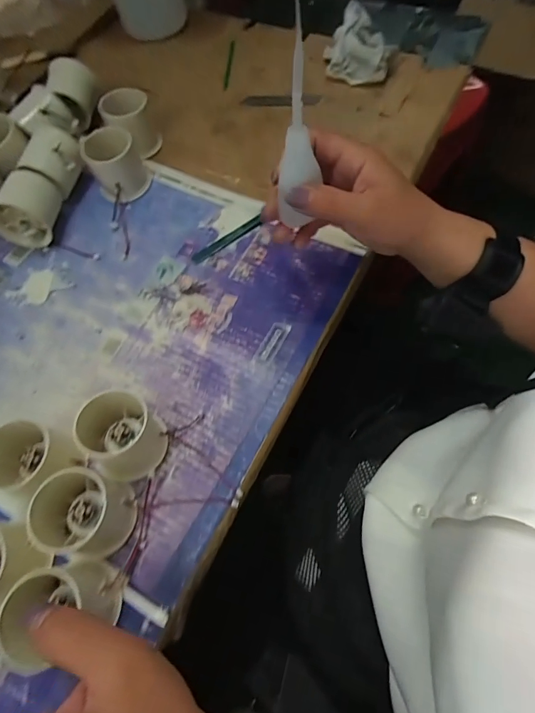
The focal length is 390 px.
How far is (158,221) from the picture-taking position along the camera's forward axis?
41.4cm

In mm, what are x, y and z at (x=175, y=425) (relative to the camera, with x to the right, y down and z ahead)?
(-76, 57, 322)

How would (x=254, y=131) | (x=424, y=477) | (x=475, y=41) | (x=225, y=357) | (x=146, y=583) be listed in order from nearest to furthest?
(x=146, y=583) → (x=424, y=477) → (x=225, y=357) → (x=254, y=131) → (x=475, y=41)

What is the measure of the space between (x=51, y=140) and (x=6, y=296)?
0.16 meters

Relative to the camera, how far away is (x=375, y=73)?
1.533ft

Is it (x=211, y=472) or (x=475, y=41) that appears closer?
(x=211, y=472)

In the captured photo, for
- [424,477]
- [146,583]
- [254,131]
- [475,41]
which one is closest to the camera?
[146,583]

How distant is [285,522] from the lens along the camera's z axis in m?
0.41

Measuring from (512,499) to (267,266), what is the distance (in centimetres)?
27.1

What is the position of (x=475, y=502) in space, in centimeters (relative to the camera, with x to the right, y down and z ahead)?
(11.8, 8.3, 22.0)

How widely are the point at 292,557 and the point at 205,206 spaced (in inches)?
14.65

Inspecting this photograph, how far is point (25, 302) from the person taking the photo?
378 millimetres

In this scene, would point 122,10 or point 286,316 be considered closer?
point 286,316

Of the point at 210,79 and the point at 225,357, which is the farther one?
the point at 210,79

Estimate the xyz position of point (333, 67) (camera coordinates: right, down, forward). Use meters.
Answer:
(0.081, -0.355, 0.479)

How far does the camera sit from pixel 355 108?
0.47m

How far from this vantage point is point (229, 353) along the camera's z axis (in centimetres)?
34.4

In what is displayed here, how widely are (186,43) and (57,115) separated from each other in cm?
26.2

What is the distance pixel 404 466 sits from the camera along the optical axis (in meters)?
0.32

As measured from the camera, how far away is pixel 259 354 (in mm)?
342

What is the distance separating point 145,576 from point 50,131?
423 millimetres

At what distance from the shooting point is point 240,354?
1.124ft

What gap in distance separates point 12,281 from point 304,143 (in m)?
0.32
